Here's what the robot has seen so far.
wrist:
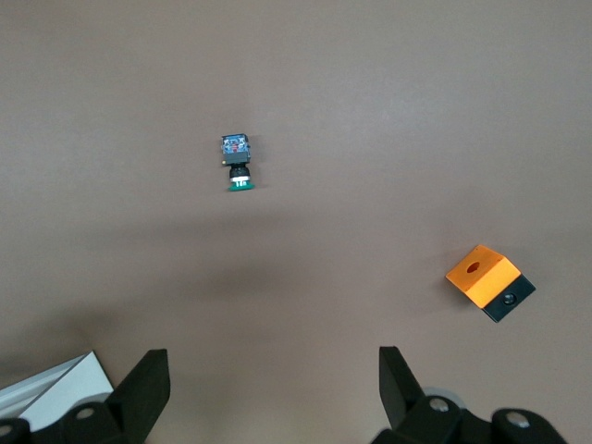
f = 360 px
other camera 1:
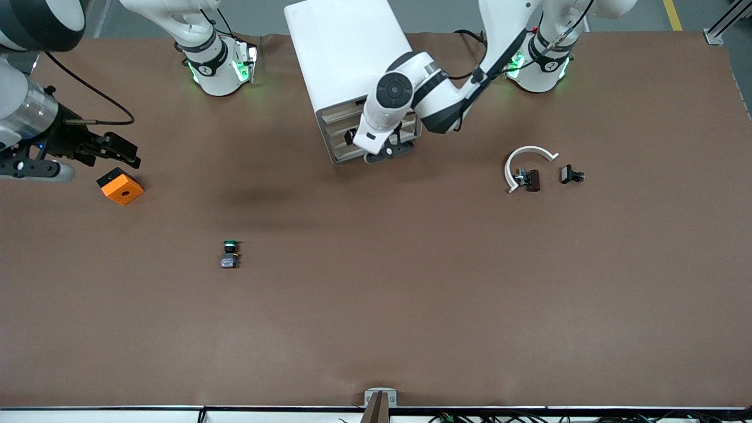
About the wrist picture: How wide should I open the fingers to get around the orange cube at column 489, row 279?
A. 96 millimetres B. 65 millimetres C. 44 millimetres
A
